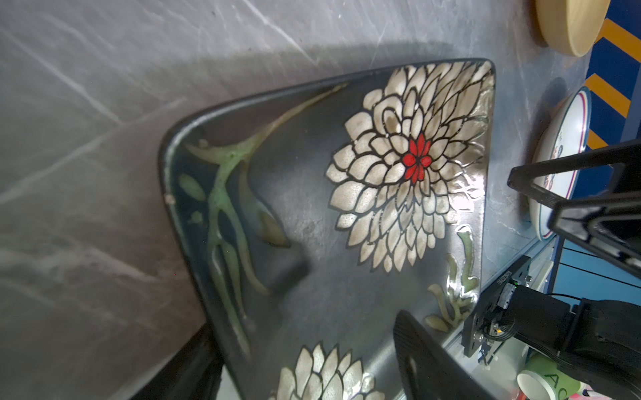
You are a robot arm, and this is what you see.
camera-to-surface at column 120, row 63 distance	6.9 cm.
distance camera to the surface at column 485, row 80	13.6 cm.
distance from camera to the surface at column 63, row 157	6.6 cm.
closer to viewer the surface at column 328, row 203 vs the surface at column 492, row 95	The surface at column 328, row 203.
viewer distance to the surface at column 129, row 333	8.3 cm.
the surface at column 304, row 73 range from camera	10.2 cm.
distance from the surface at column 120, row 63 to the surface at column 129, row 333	8.7 cm.
